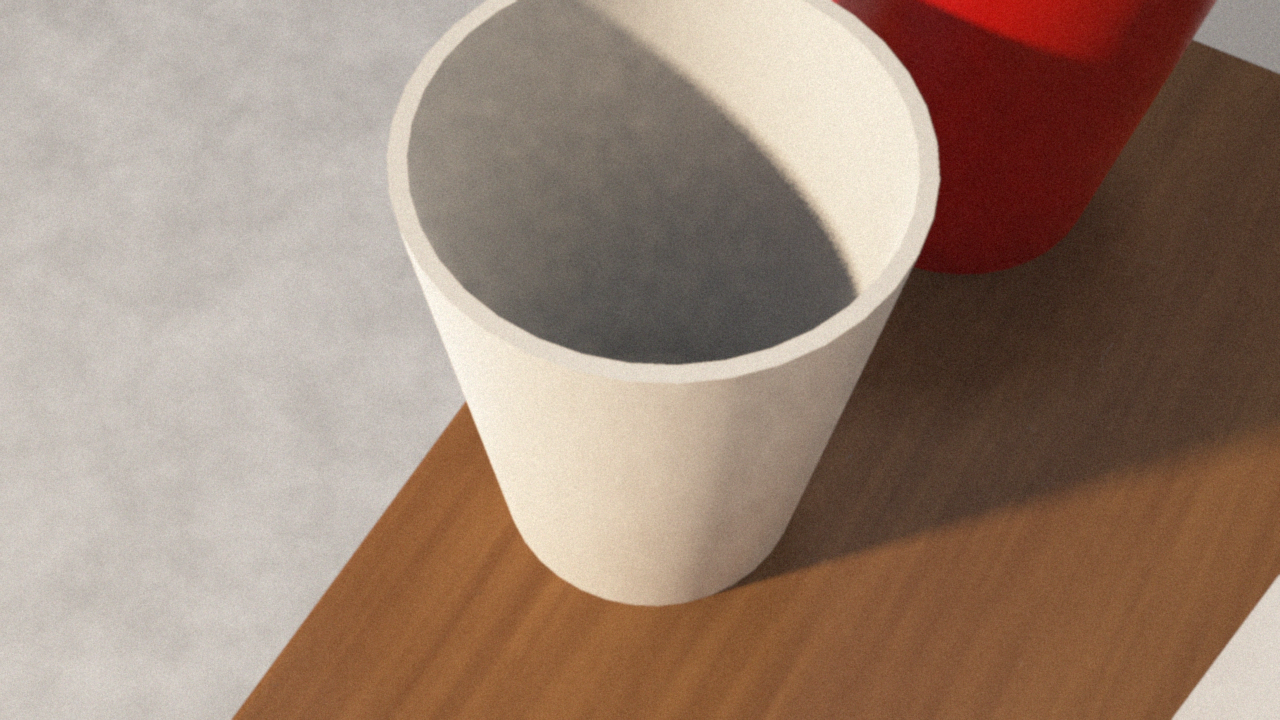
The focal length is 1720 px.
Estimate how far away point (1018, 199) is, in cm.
34.7
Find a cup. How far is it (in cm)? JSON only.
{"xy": [661, 254], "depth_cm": 33.6}
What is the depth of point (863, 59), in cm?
27.7
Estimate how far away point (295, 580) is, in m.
1.254
